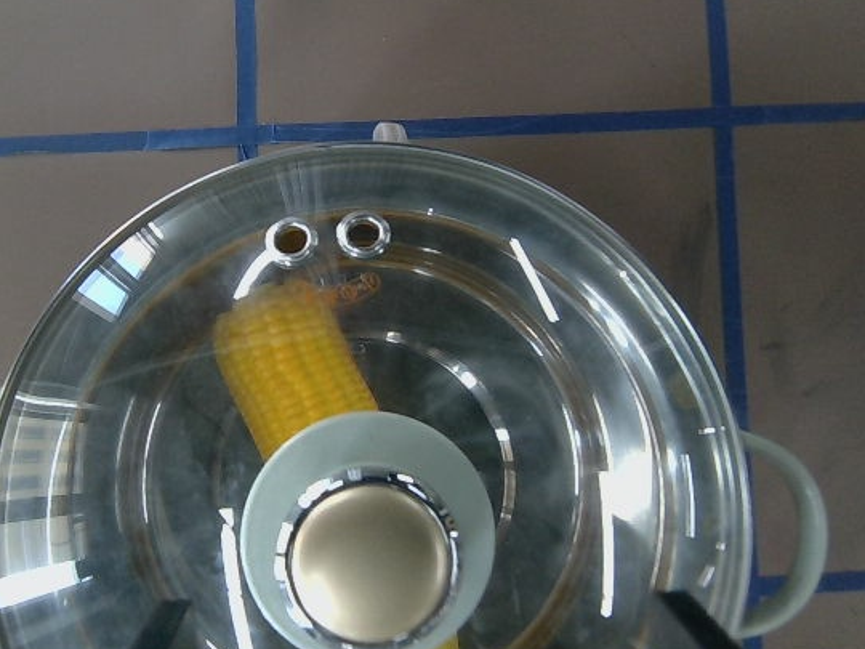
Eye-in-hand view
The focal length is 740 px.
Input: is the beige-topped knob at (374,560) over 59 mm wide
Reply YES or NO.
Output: NO.
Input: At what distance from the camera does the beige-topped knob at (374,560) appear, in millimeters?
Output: 166 mm.
